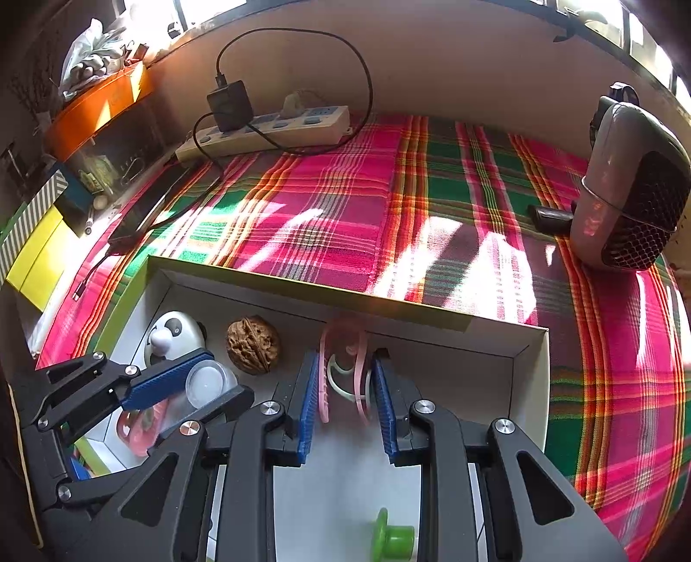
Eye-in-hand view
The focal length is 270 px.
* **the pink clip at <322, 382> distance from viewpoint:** 11.1 cm.
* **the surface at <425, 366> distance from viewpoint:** 12.3 cm.
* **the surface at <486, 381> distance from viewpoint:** 11.4 cm.
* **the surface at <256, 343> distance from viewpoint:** 11.8 cm.
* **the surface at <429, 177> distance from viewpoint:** 21.3 cm.
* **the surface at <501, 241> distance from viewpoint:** 16.3 cm.
